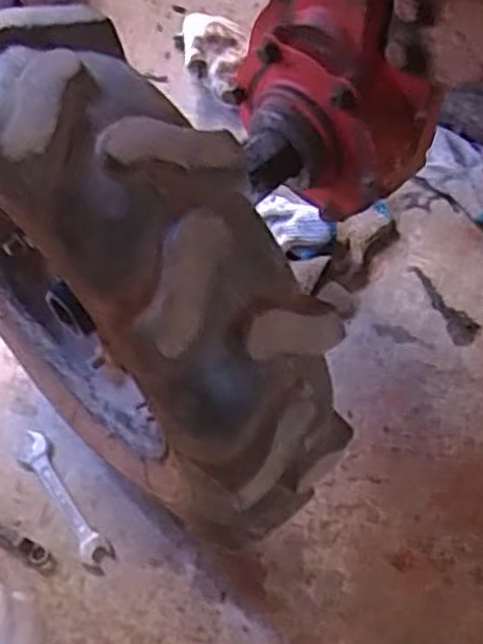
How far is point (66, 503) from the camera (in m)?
0.64
